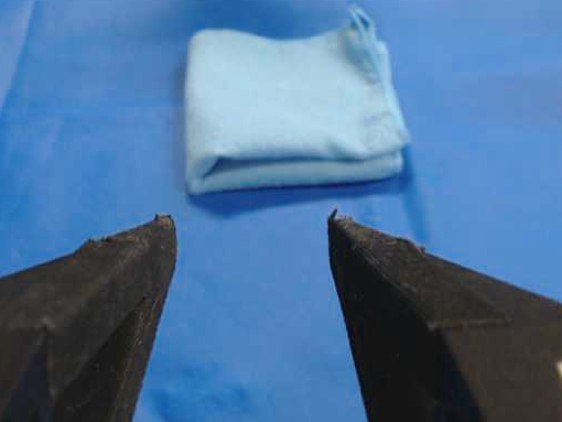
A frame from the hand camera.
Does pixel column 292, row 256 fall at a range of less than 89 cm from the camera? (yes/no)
yes
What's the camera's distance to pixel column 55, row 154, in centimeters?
47.4 cm
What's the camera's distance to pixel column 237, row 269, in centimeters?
40.3 cm
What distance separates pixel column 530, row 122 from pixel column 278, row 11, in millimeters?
228 mm
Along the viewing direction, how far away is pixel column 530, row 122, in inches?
18.8 in
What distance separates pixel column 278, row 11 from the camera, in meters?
0.585 m
